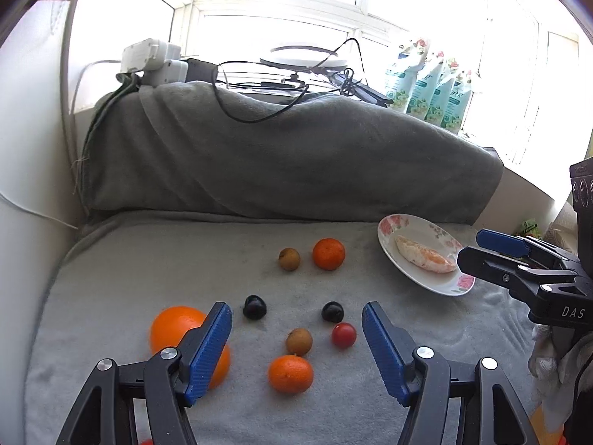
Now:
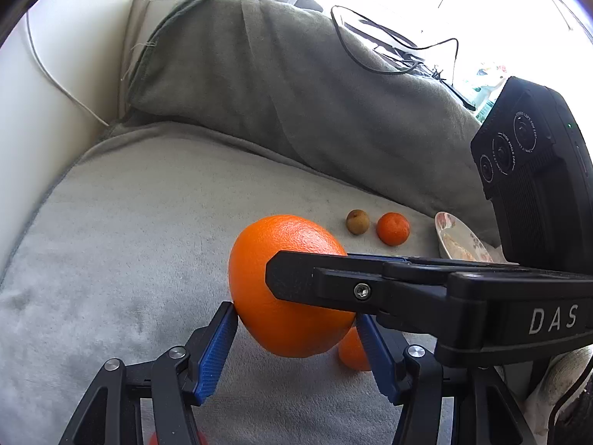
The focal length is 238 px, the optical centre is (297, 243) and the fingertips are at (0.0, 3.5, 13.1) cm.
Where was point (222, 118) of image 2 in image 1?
[161, 199]
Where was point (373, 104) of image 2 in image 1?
[273, 147]
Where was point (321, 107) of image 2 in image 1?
[232, 166]
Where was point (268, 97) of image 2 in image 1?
[188, 172]
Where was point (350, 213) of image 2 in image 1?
[280, 253]
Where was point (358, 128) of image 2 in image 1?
[271, 172]
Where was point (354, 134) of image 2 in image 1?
[270, 178]
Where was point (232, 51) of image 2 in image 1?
[147, 143]
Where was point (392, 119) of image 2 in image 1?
[297, 153]
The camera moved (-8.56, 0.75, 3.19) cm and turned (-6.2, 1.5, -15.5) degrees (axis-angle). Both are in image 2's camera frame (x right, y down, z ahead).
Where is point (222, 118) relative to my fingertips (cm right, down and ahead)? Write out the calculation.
Same point in image 1: (161, 199)
Lens distortion: too large to triangulate
Depth ~ 25.7 cm
Right of the camera ~ -9.3 cm
Down from the camera ~ -15.6 cm
From the fingertips = (right, down, depth) - fingertips = (-9.3, -15.6, 25.7) - (0.0, 3.5, 13.1) = (-9.3, -19.1, 12.6) cm
Between the fingers? no
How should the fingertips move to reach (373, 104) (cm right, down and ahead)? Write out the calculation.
Same point in image 1: (273, 147)
Lens distortion: too large to triangulate
Depth ~ 22.6 cm
Right of the camera ~ 8.6 cm
Down from the camera ~ -15.7 cm
From the fingertips = (right, down, depth) - fingertips = (8.6, -15.7, 22.6) - (0.0, 3.5, 13.1) = (8.6, -19.2, 9.5) cm
Between the fingers? no
